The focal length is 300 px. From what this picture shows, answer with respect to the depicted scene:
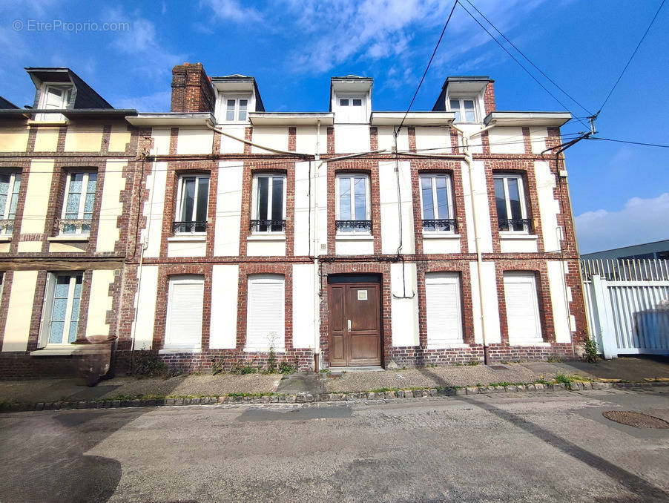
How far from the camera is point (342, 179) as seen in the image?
9.13m

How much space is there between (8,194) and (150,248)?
4.74 metres

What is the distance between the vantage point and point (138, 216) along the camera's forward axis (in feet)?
28.4

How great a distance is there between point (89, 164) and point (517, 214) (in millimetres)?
12843

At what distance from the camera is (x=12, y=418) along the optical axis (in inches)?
222

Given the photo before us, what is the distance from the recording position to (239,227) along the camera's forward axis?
8578 mm

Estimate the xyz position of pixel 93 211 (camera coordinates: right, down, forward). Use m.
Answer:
(-6.91, -1.16, 8.62)

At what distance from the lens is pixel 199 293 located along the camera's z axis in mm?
8375

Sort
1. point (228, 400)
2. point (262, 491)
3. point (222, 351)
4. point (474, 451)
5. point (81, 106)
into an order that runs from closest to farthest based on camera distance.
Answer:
point (262, 491) → point (474, 451) → point (228, 400) → point (222, 351) → point (81, 106)

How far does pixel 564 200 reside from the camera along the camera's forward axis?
895 cm

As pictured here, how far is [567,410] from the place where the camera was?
16.8 feet

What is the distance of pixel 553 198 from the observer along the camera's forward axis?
897 centimetres

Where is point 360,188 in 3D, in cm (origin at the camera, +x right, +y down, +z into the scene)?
(80, -192, 909)

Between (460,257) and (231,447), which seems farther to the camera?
(460,257)

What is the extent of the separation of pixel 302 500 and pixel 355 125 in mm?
8901

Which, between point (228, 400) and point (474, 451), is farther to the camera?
point (228, 400)

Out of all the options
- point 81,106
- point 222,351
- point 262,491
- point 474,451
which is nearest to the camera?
point 262,491

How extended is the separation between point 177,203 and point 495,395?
9.50m

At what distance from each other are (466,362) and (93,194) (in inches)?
457

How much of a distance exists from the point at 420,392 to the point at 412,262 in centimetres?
346

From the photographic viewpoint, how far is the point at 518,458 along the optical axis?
3516 mm

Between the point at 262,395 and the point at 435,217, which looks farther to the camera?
the point at 435,217

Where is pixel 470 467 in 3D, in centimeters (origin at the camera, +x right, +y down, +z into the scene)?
(151, 240, 333)
